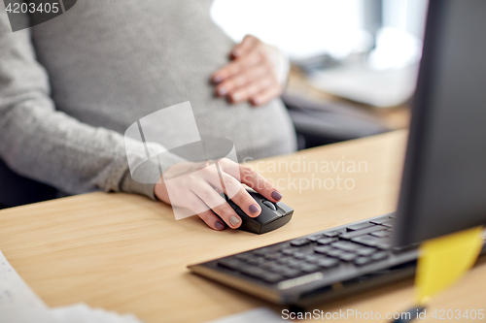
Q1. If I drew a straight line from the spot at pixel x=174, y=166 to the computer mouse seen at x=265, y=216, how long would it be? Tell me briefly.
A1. approx 6.8 inches

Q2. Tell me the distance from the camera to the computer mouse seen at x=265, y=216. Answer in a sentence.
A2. The depth is 30.8 inches.

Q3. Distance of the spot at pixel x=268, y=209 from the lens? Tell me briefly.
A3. 31.2 inches, roughly.

